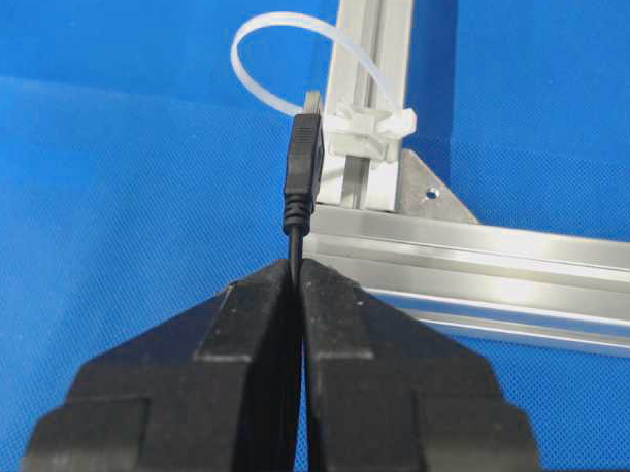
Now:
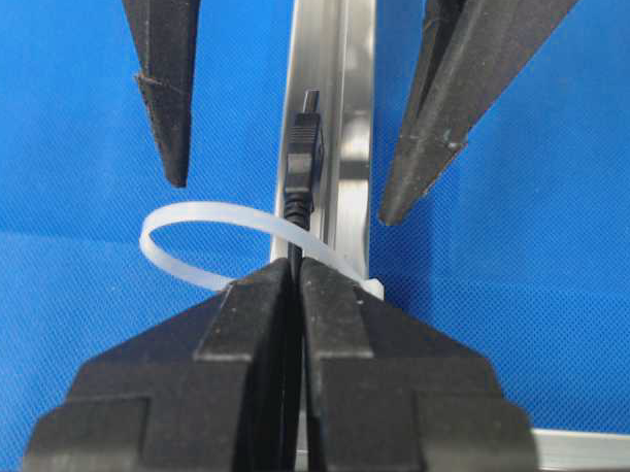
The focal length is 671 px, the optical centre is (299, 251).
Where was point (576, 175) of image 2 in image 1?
[586, 64]
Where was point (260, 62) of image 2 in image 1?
out of view
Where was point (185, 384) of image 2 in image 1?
on the gripper
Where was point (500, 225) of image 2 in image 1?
[515, 100]
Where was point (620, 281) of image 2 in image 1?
[620, 149]
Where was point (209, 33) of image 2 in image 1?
out of view
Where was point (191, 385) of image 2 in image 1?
on the gripper
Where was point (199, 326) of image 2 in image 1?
on the gripper
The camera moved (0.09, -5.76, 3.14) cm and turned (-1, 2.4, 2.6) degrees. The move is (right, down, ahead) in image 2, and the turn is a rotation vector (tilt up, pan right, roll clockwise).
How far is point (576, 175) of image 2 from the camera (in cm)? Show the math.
Same point in image 1: (586, 64)
Lens distortion: small
Without the rotation = (586, 64) rotated by (1, -2.4, -2.6) degrees = (546, 42)
Parallax in y = 42 - 175 = -133 px
Pixels from centre = 42 - 251 = -209 px
Depth = (focal length * move down - pixels from centre * move ahead) / parallax = (671 * (-5.76) - (-209) * 3.14) / (-133) = (-3864.96 - (-656.26)) / (-133) = -3208.7 / (-133) = 24.1 cm
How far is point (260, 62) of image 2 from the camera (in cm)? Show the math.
Same point in image 1: out of view, so can't triangulate
Depth: about 26.2 cm
